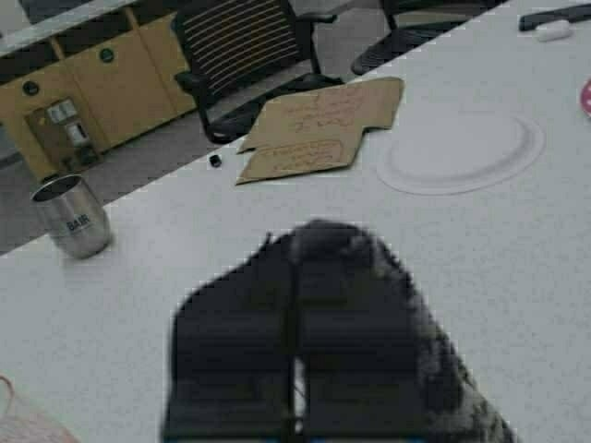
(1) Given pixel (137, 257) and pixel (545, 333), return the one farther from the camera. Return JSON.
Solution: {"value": "pixel (137, 257)"}
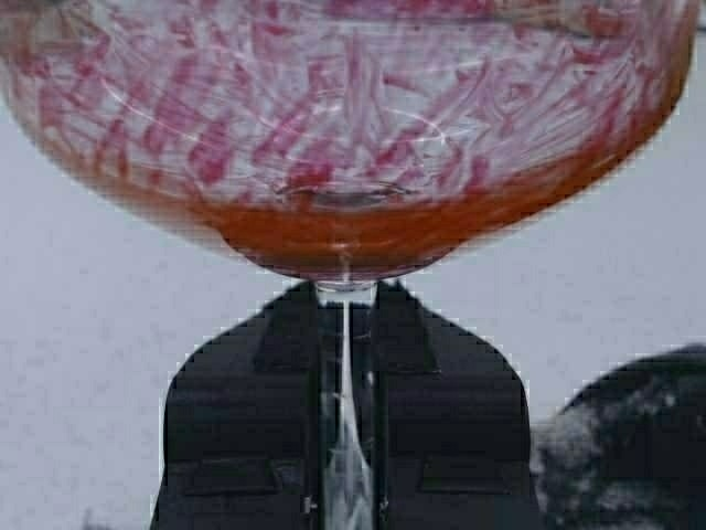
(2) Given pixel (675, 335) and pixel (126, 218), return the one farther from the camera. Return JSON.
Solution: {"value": "pixel (126, 218)"}
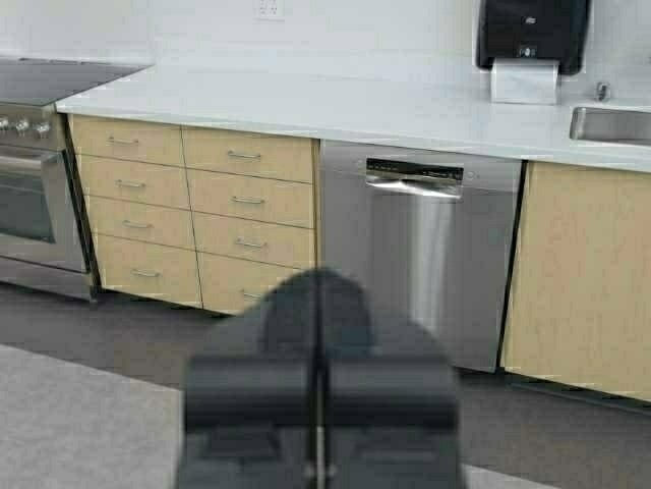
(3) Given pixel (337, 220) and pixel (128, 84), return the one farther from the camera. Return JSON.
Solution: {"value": "pixel (128, 84)"}
